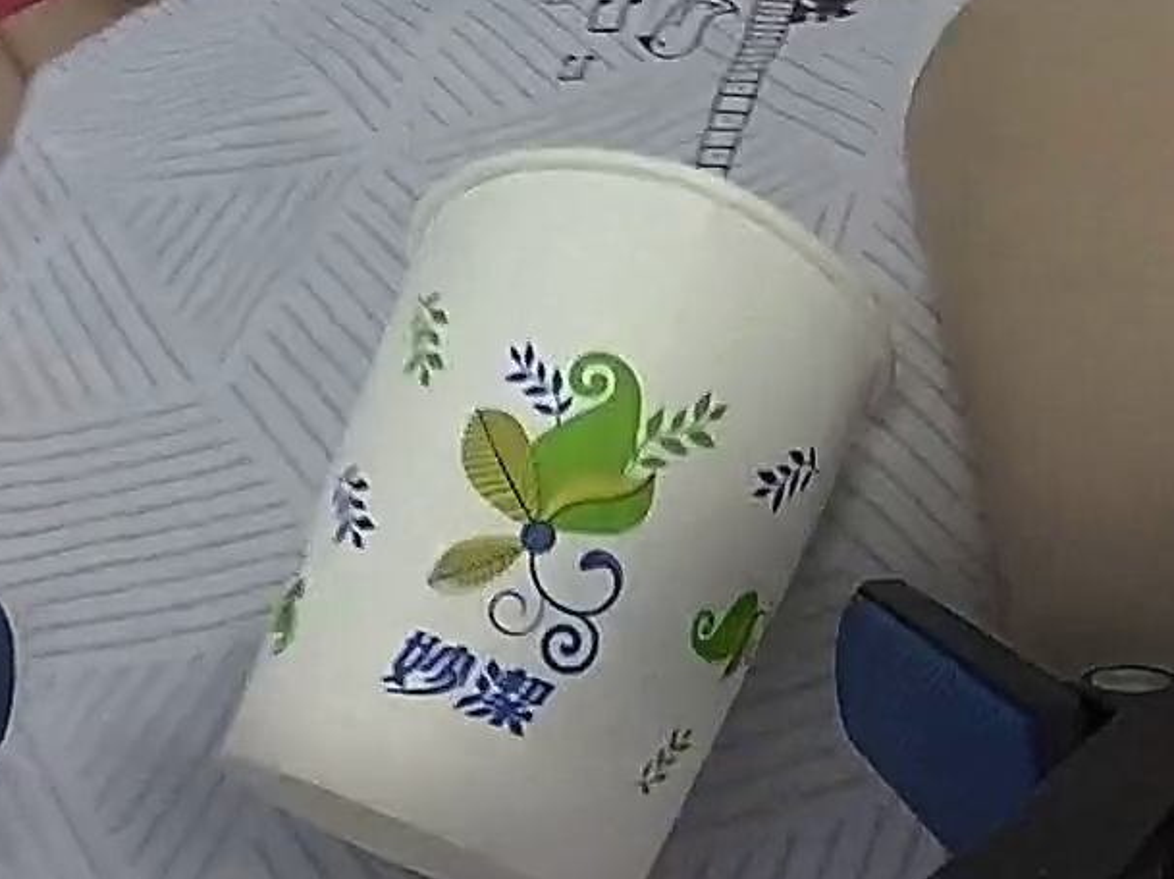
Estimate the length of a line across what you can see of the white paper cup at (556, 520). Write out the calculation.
Physical span ≈ 5.4 cm
Edges: (348, 428), (767, 614)
Span in pixels = √((767 − 348)² + (614 − 428)²) = 458 px
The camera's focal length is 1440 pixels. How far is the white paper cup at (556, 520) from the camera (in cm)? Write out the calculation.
Distance from the camera = focal length × physical span ÷ span in pixels = 1440 × 5.4 ÷ 458 = 17.0 cm
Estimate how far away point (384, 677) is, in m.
0.148
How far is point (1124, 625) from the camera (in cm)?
13.5
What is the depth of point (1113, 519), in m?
0.139
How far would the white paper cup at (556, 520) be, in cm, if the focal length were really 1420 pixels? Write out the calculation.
Distance from the camera = focal length × physical span ÷ span in pixels = 1420 × 5.4 ÷ 458 = 16.7 cm
